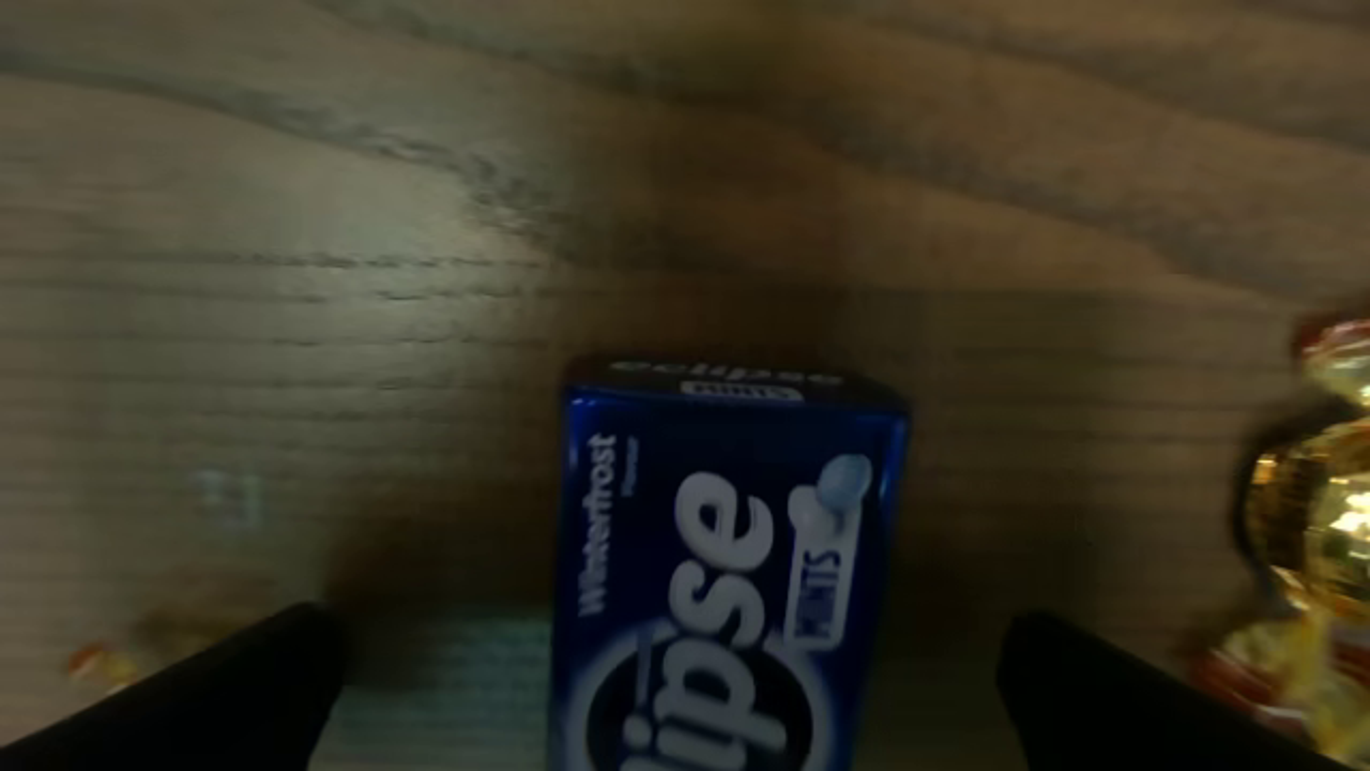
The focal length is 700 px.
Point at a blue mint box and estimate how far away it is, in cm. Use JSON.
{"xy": [728, 566], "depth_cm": 7.6}
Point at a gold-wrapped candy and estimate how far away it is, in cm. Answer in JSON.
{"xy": [1311, 525], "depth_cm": 9.5}
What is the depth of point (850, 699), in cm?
7.8
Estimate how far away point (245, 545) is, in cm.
9.9
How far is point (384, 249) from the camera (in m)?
0.094
